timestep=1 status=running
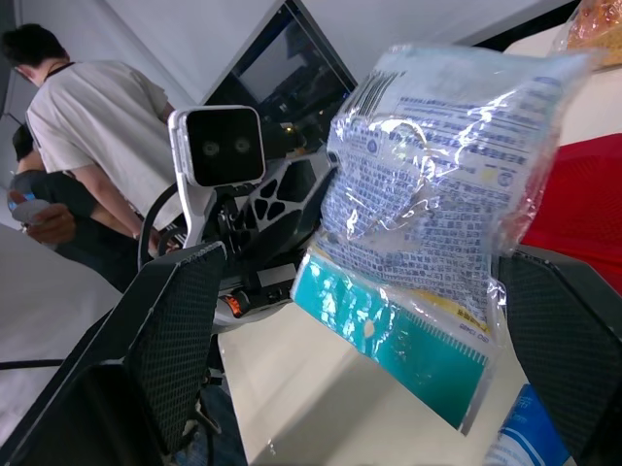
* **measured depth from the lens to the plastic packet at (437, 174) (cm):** 9.5
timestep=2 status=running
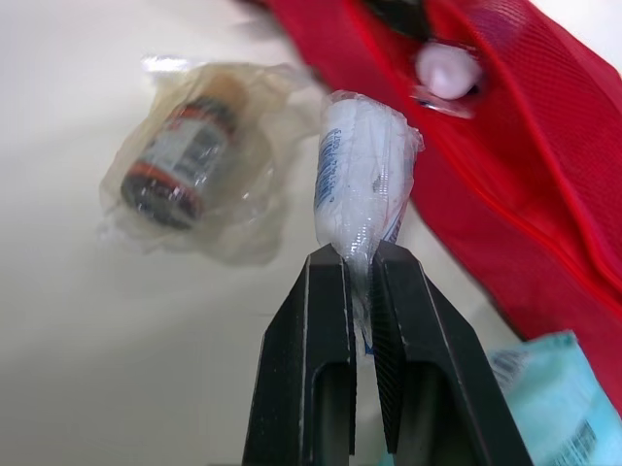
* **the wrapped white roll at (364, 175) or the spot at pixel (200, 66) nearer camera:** wrapped white roll at (364, 175)
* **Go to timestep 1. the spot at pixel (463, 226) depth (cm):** 9.5
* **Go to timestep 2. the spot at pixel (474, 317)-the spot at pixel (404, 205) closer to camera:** spot at pixel (404, 205)
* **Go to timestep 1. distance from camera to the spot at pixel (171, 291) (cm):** 6.9
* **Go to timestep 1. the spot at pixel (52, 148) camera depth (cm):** 105.5
